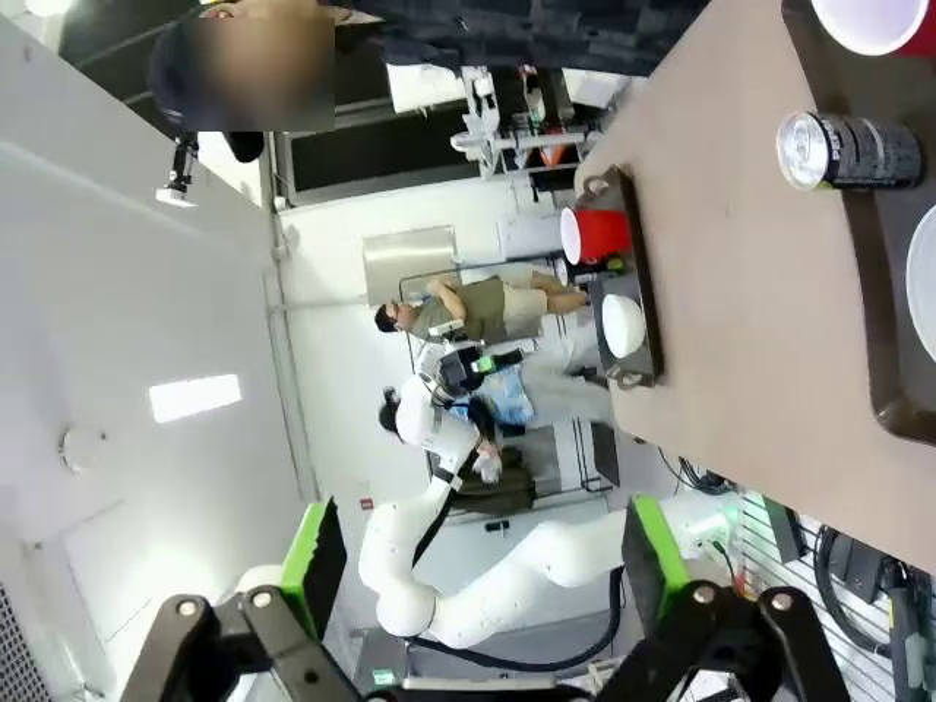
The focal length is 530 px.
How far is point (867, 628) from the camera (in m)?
0.523
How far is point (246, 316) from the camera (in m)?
3.477
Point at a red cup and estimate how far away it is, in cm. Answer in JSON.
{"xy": [593, 233], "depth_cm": 86.0}
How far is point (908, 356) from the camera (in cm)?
32.3
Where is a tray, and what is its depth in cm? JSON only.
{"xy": [892, 88], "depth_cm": 26.9}
